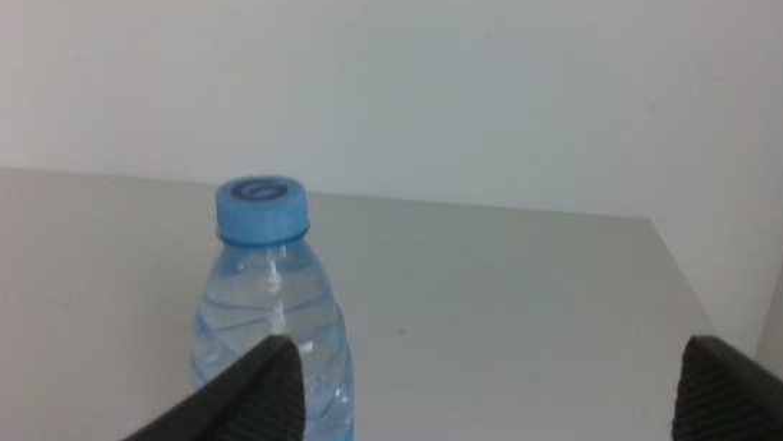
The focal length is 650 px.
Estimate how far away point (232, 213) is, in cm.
22.2
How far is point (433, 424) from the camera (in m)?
0.365
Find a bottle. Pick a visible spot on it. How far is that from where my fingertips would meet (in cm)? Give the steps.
Where the fingertips would meet: at (491, 383), depth ≈ 11.9 cm
Bottle: at (266, 298), depth ≈ 23.3 cm
Ahead = object depth - fingertip depth = 23.3 - 11.9 = 11.4 cm
Right of the fingertips ≈ -7.3 cm
Down from the fingertips ≈ 0.0 cm
Straight-line distance = sqrt(ahead^2 + right^2 + down^2) = sqrt(11.4^2 + (-7.3)^2 + 0.0^2) = 13.5 cm
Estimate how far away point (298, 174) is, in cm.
63.5
